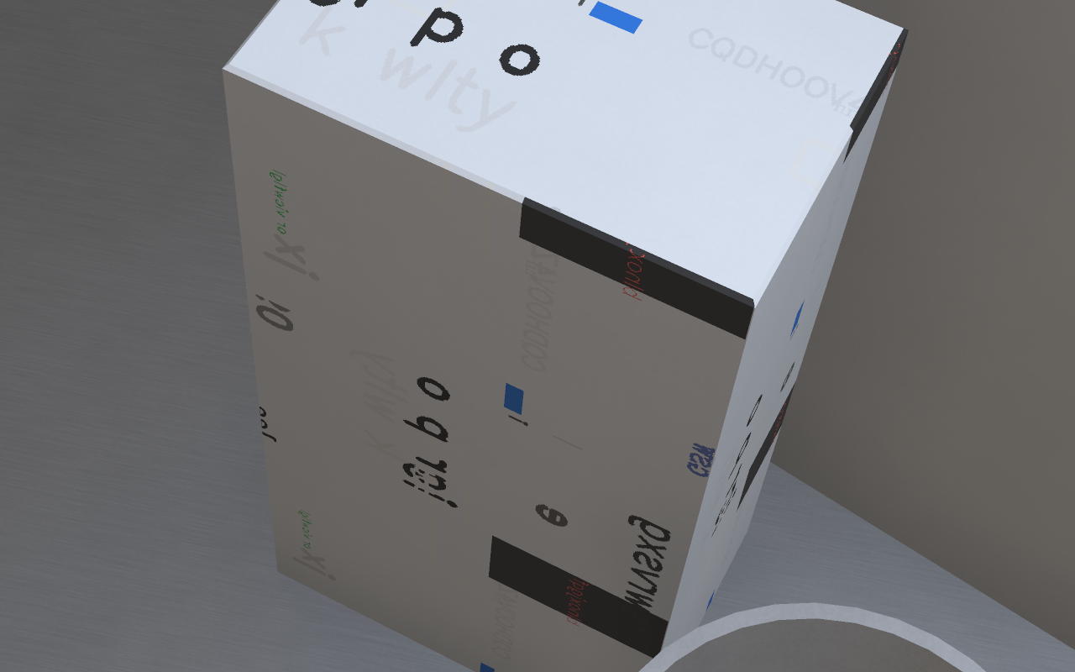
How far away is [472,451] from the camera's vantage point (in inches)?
14.67

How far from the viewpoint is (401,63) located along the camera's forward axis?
31.6 centimetres

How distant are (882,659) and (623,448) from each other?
2.34 inches

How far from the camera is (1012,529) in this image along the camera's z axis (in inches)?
17.61

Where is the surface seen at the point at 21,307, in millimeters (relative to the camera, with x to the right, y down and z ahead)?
(-130, -7, 501)

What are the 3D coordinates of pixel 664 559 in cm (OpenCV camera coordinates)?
(2.4, 4.2, 36.9)

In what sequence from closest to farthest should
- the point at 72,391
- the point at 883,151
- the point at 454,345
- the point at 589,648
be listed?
1. the point at 454,345
2. the point at 883,151
3. the point at 589,648
4. the point at 72,391

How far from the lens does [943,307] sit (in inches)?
16.00

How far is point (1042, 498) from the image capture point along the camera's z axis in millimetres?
432

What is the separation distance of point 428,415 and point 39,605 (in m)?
0.136

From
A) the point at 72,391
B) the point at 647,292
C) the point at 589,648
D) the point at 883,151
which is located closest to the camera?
the point at 647,292

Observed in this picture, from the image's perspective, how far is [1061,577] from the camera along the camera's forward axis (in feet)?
1.473

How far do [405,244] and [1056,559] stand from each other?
0.192 meters

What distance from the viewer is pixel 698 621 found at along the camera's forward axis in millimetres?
456

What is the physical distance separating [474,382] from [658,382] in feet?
0.138

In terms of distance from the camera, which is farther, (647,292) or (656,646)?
(656,646)

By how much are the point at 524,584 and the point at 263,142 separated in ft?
0.403

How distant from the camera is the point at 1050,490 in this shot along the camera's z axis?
1.405 ft

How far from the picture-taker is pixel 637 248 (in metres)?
0.299

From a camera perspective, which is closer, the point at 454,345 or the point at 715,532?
the point at 454,345

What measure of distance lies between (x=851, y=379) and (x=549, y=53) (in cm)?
15.2

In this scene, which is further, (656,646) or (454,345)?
(656,646)

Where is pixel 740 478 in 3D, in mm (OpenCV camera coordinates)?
(40, 28, 397)
